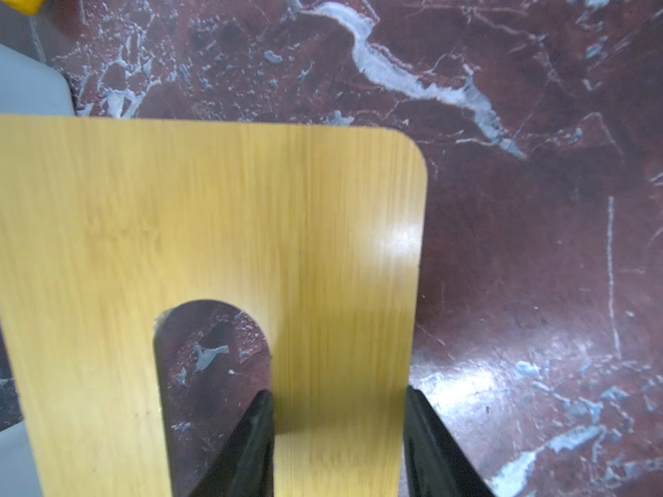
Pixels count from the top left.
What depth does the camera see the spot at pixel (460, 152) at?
0.118 meters
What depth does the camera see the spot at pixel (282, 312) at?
0.085 meters
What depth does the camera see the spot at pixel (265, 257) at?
0.081 meters
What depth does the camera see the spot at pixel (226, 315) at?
0.157 meters
